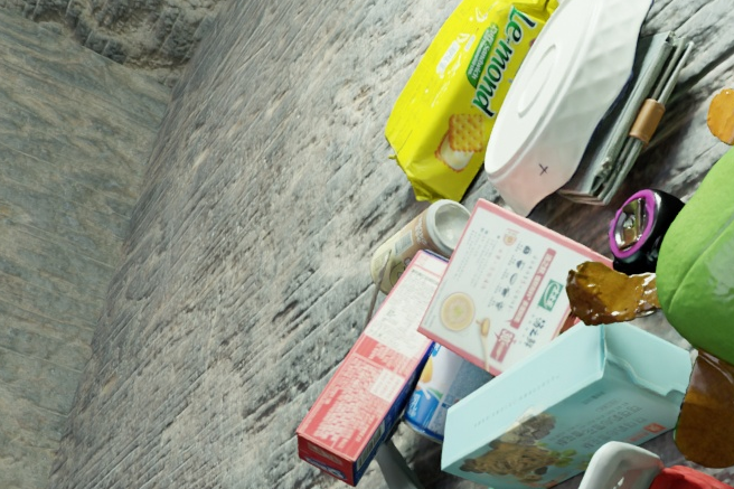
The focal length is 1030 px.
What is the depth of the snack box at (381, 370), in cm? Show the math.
Endpoints: (447, 259), (308, 464)
Physical span ≈ 20.6 cm
Apparent span = sqrt((447 - 308)^2 + (464 - 259)^2) = 248 px
Distance from the camera = focal length * physical span / apparent span = 1030 * 20.6 / 248 = 85.6 cm
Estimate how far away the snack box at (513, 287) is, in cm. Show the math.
Endpoints: (545, 227), (480, 367)
Physical span ≈ 11.5 cm
Apparent span = sqrt((545 - 480)^2 + (367 - 227)^2) = 154 px
Distance from the camera = focal length * physical span / apparent span = 1030 * 11.5 / 154 = 76.9 cm
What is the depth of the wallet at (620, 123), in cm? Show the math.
Endpoints: (675, 35), (583, 204)
Physical span ≈ 14.4 cm
Apparent span = sqrt((675 - 583)^2 + (204 - 35)^2) = 192 px
Distance from the camera = focal length * physical span / apparent span = 1030 * 14.4 / 192 = 77.2 cm
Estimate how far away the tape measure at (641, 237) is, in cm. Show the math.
Endpoints: (658, 190), (621, 272)
Physical span ≈ 6.0 cm
Apparent span = sqrt((658 - 621)^2 + (272 - 190)^2) = 90 px
Distance from the camera = focal length * physical span / apparent span = 1030 * 6.0 / 90 = 68.7 cm
